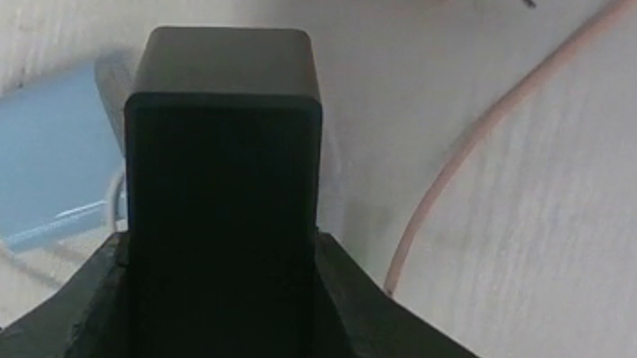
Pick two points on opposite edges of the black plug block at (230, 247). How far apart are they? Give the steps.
Physical size ≈ 2.8 cm
Edge pixels: (128, 247), (314, 247)
Size in pixels = 314 − 128 = 186 px
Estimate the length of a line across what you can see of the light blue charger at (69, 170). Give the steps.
Physical size ≈ 4.2 cm
Edge pixels: (38, 78), (89, 230)
Size in pixels = √((89 − 38)² + (230 − 78)²) = 160 px
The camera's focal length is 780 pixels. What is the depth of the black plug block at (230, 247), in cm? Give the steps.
Depth = focal length × physical size / size in pixels = 780 × 2.8 / 186 = 11.7 cm
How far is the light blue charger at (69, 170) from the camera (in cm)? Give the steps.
Depth = focal length × physical size / size in pixels = 780 × 4.2 / 160 = 20.5 cm
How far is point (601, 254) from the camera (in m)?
0.201
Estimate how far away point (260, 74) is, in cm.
12.0
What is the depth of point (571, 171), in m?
0.199
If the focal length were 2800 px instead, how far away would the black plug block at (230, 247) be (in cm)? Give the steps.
Depth = focal length × physical size / size in pixels = 2800 × 2.8 / 186 = 42.2 cm
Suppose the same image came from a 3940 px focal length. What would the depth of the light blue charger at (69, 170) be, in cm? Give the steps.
Depth = focal length × physical size / size in pixels = 3940 × 4.2 / 160 = 103.4 cm
